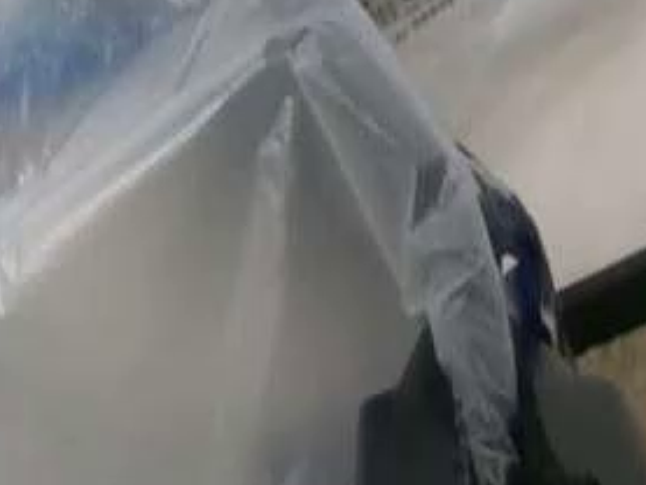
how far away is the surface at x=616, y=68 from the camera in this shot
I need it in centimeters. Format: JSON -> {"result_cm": 42.9}
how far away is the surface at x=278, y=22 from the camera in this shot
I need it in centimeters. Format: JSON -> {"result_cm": 12.7}
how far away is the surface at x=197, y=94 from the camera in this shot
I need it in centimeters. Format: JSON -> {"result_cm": 13.6}
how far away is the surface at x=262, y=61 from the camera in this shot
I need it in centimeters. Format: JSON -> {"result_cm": 12.7}
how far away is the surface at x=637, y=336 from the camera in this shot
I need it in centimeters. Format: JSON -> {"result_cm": 52.3}
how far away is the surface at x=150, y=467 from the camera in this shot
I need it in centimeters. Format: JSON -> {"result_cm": 15.7}
